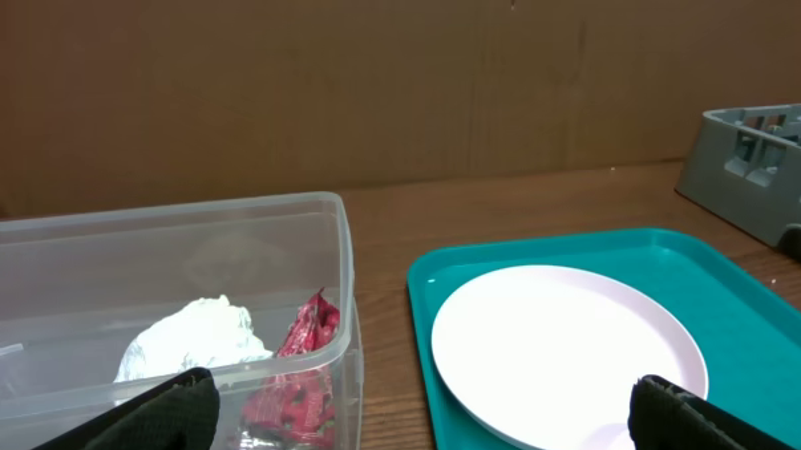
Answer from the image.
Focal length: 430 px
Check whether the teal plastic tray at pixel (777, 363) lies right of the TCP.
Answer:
Yes.
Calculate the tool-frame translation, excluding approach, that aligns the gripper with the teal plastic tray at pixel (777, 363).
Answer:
Right: 257 mm, down: 145 mm.
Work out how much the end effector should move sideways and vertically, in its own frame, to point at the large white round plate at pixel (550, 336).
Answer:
Right: 97 mm, down: 143 mm.
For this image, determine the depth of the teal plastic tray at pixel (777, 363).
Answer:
Roughly 311 mm.
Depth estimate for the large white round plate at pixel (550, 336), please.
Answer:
Roughly 337 mm.
